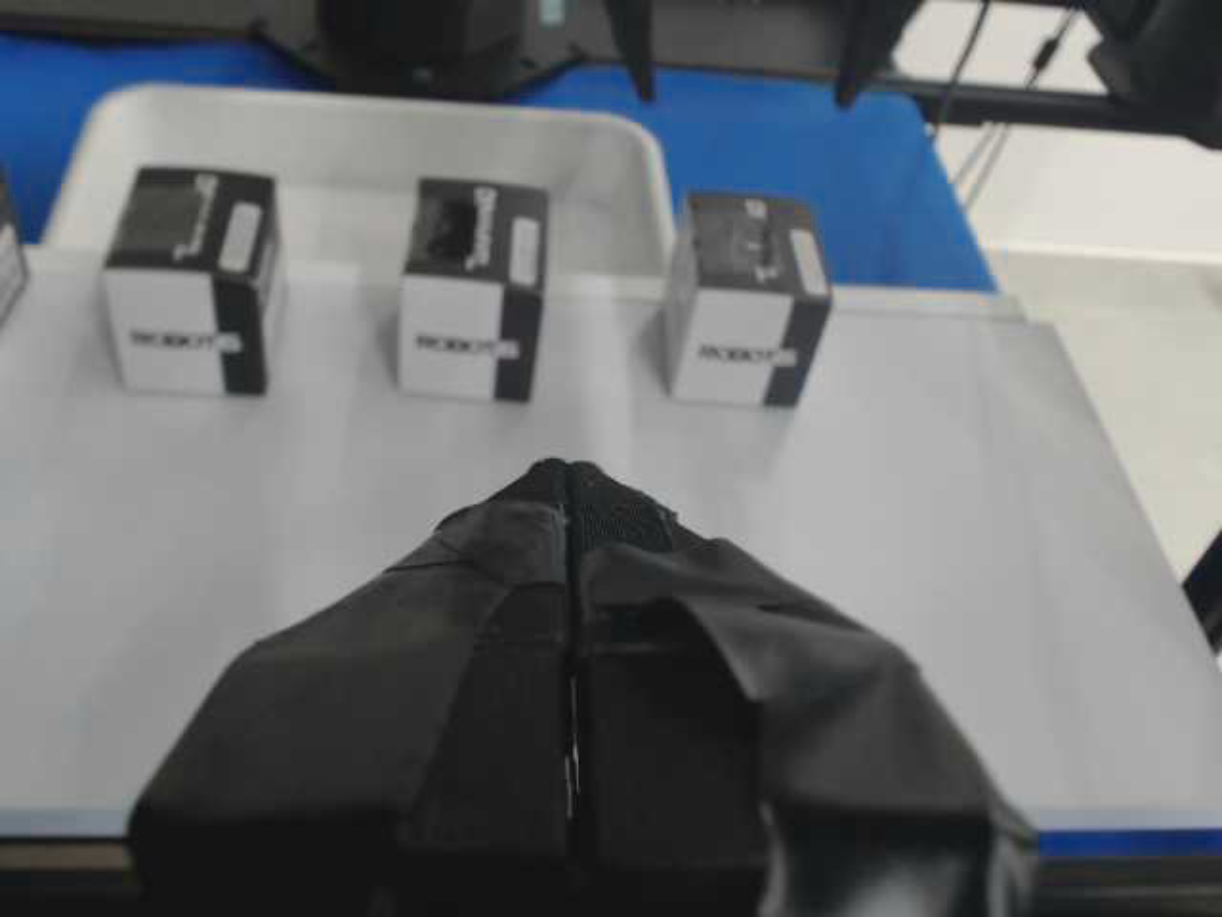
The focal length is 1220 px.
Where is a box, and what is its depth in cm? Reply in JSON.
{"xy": [747, 297], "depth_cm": 42.1}
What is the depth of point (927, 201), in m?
0.68
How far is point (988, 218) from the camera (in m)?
2.03
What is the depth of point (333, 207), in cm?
62.3
